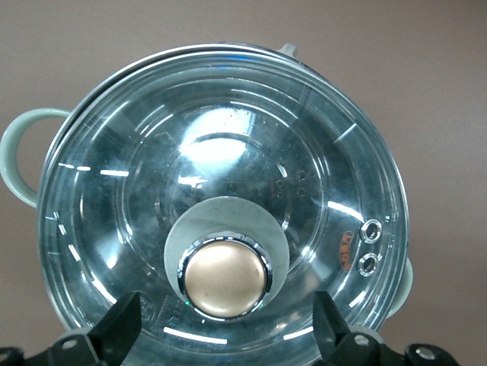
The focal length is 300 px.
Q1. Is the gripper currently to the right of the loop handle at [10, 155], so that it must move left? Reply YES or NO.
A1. YES

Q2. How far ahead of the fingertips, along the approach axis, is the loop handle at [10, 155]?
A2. 41 mm

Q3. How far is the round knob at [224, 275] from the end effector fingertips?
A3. 34 mm

